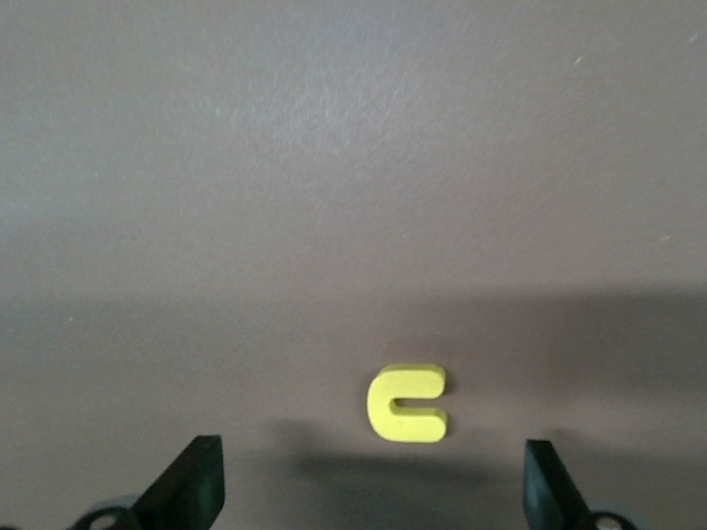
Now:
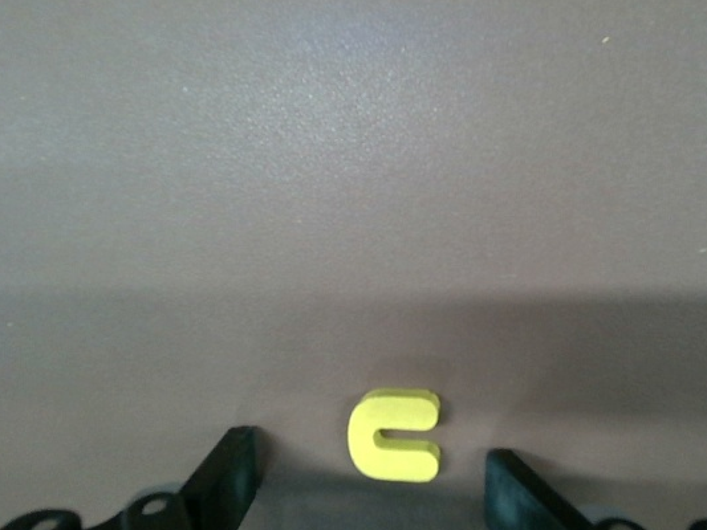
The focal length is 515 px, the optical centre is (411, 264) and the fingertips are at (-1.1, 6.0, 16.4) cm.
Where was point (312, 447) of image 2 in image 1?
[335, 415]
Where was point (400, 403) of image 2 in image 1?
[412, 375]
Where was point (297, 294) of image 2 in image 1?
[320, 285]
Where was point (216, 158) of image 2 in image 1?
[246, 169]
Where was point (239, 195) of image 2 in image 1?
[266, 201]
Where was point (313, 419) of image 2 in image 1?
[336, 392]
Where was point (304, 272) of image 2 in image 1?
[325, 266]
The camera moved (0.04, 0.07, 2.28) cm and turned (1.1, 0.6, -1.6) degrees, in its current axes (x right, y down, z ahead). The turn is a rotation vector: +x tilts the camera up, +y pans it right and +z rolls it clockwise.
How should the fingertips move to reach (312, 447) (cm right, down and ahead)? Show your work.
Match in image 1: (335, 415)
Lens distortion: small
Corrected for the turn = (335, 415) rotated by (-1.1, -0.6, 1.6) degrees = (325, 424)
Shift in y = 424 - 447 = -23 px
Pixels from centre = 424 - 264 = 160 px
Depth = (focal length * move down - pixels from centre * move ahead) / shift = (515 * 0.07 - 160 * 2.28) / (-23) = (36.05 - 364.8) / (-23) = -328.75 / (-23) = 14.3 cm
Right of the camera = (x - centre x) * depth / focal length = (312 - 411) * 14.3 / 515 = -2.7 cm
Down from the camera = (y - centre y) * depth / focal length = (447 - 264) * 14.3 / 515 = 5.1 cm
Offset = (right, down, depth) - fingertips = (-2.7, 5.1, 14.3) - (-1.1, 6.0, 16.4) = (-1.6, -0.9, -2.1) cm
Between the fingers? maybe
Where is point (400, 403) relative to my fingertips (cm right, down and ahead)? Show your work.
Match in image 1: (412, 375)
Lens distortion: small
Corrected for the turn = (412, 375) rotated by (-1.1, -0.6, 1.6) degrees = (403, 385)
Shift in y = 385 - 403 = -18 px
Pixels from centre = 385 - 264 = 121 px
Depth = (focal length * move down - pixels from centre * move ahead) / shift = (515 * 0.07 - 121 * 2.28) / (-18) = (36.05 - 275.88) / (-18) = -239.83 / (-18) = 13.3 cm
Right of the camera = (x - centre x) * depth / focal length = (400 - 411) * 13.3 / 515 = -0.3 cm
Down from the camera = (y - centre y) * depth / focal length = (403 - 264) * 13.3 / 515 = 3.6 cm
Offset = (right, down, depth) - fingertips = (-0.3, 3.6, 13.3) - (-1.1, 6.0, 16.4) = (0.8, -2.4, -3.1) cm
Between the fingers? no
